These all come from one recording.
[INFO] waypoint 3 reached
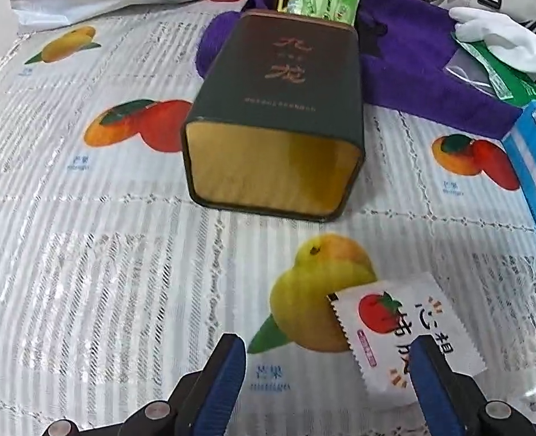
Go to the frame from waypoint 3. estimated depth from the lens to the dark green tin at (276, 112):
14.3 cm.
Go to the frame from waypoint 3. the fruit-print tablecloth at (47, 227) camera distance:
17.6 cm.
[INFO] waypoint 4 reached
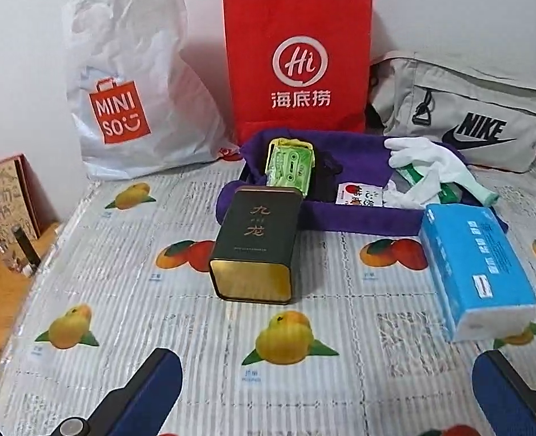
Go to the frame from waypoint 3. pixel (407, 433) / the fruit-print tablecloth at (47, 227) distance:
21.6 cm.
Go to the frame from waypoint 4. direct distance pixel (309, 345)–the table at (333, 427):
8.4 cm.
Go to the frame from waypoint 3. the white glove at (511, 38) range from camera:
24.8 cm.
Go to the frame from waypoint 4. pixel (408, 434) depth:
23.0 cm.
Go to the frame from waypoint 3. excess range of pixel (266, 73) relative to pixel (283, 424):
3.0 cm.
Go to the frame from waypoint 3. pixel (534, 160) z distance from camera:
20.7 cm.
